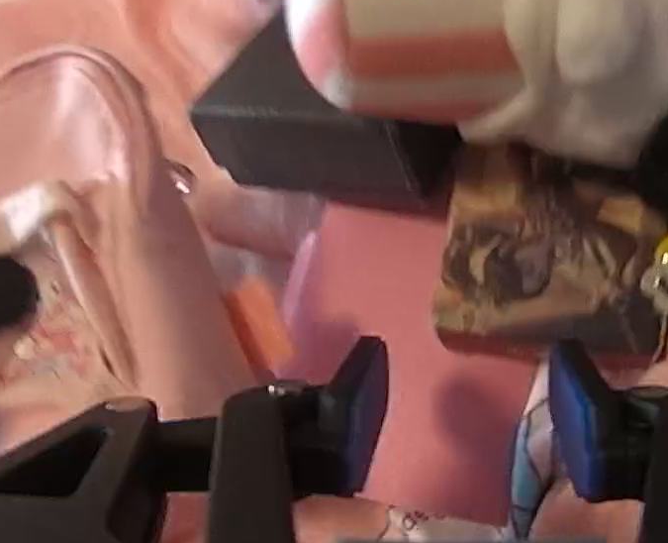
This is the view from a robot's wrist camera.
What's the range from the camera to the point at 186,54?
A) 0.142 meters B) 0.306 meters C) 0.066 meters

B

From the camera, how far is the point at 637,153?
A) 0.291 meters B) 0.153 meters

B

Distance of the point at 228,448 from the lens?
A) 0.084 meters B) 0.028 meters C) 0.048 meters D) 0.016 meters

A

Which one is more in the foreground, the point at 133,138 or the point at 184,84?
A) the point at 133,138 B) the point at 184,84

A

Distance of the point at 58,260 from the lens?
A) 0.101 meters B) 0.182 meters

B

